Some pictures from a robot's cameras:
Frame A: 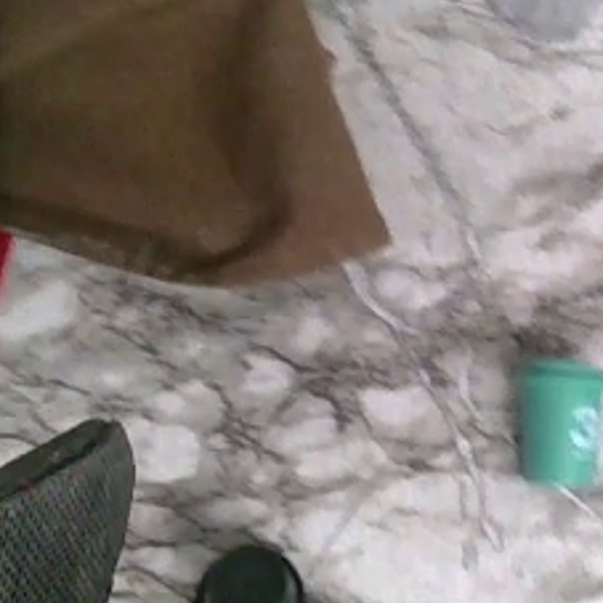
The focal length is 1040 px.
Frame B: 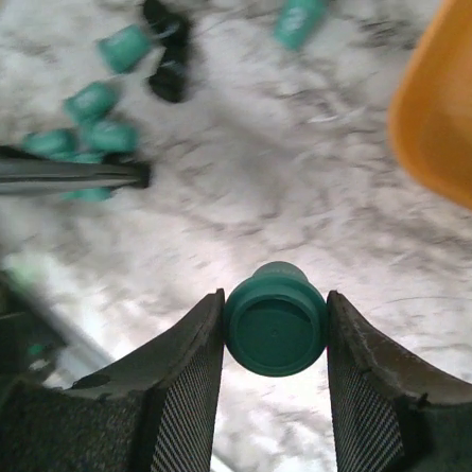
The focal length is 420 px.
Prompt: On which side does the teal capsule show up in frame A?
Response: Right

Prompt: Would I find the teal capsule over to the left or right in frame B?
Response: Left

